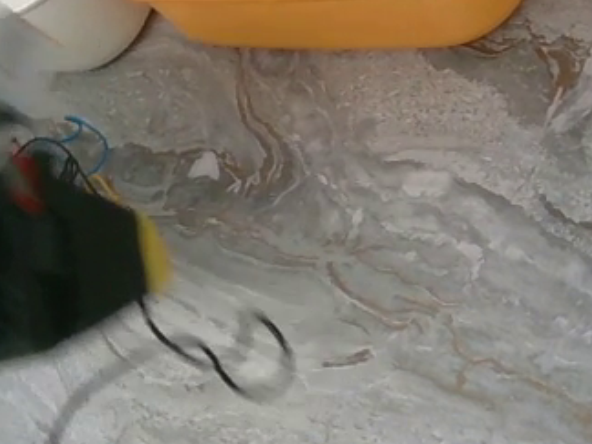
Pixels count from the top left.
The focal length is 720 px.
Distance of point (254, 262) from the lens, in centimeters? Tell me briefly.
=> Measured from the camera, point (254, 262) is 36.8 centimeters away.
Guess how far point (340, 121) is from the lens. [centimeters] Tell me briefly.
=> From the lens, point (340, 121) is about 38.2 centimeters away.
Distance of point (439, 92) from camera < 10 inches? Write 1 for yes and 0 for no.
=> 0
